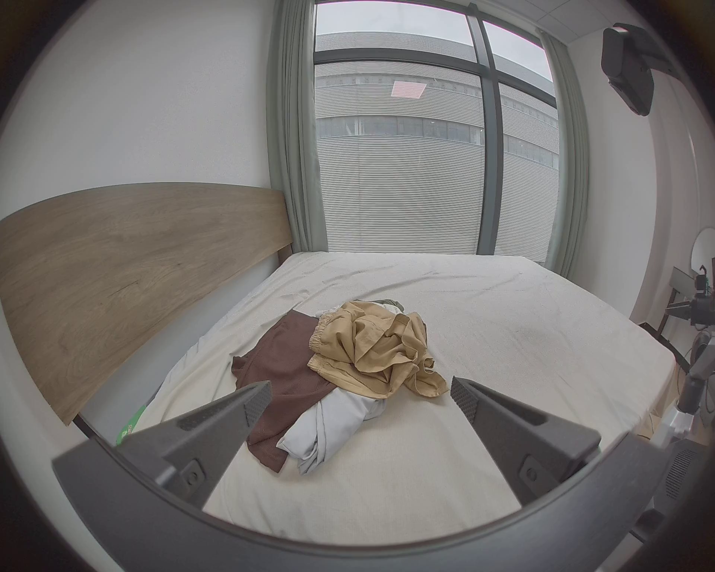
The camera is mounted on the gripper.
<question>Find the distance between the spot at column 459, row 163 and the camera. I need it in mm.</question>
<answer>1263 mm</answer>
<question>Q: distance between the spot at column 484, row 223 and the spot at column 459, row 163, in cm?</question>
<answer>54.3 cm</answer>
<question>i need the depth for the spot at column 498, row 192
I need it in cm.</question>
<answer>122.0 cm</answer>
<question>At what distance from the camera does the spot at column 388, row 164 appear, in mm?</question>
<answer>1299 mm</answer>
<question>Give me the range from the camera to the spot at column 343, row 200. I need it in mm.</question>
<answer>1406 mm</answer>
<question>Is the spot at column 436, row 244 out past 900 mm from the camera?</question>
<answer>yes</answer>
